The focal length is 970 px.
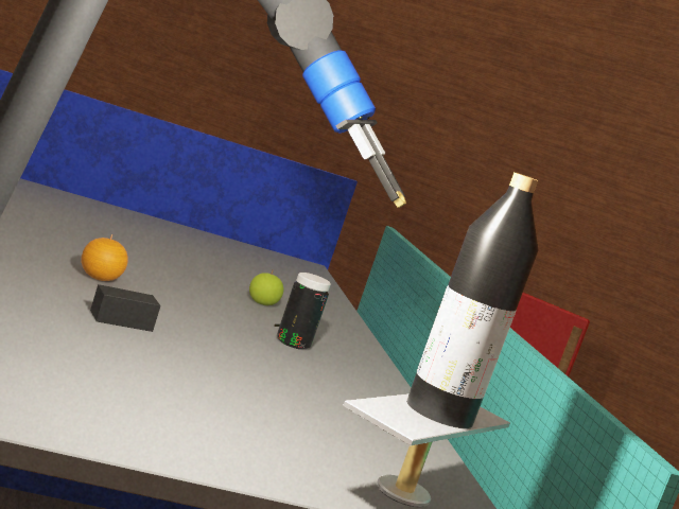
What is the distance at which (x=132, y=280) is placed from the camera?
5.851 feet

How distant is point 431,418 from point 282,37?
546 mm

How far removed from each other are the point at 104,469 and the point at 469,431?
1.427 feet

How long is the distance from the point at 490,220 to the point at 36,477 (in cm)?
180.4

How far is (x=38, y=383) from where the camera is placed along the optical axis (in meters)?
1.184

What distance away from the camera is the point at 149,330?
59.96 inches

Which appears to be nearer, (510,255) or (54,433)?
(54,433)

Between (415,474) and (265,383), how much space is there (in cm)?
34.0

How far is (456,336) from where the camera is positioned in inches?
45.50

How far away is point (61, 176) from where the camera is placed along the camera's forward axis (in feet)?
7.781

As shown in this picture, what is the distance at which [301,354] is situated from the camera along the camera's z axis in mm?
1676

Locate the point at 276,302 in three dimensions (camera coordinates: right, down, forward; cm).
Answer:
(-12.5, 9.5, 191.9)

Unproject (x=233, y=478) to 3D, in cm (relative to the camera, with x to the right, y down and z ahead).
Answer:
(-12.0, 25.5, 110.2)

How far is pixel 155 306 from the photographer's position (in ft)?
4.974

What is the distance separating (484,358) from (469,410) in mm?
68

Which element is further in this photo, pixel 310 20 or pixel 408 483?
pixel 310 20

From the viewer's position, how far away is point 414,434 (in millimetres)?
1099

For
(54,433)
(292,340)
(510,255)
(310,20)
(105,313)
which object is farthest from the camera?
(292,340)

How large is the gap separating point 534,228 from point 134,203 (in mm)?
1468

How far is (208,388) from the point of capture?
4.464ft

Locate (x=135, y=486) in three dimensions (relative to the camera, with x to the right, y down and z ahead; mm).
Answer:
(-221, 251, 1051)

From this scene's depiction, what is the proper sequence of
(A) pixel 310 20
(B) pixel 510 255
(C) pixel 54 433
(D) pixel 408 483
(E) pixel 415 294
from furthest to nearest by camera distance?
1. (E) pixel 415 294
2. (A) pixel 310 20
3. (D) pixel 408 483
4. (B) pixel 510 255
5. (C) pixel 54 433

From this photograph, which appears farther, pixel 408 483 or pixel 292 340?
pixel 292 340
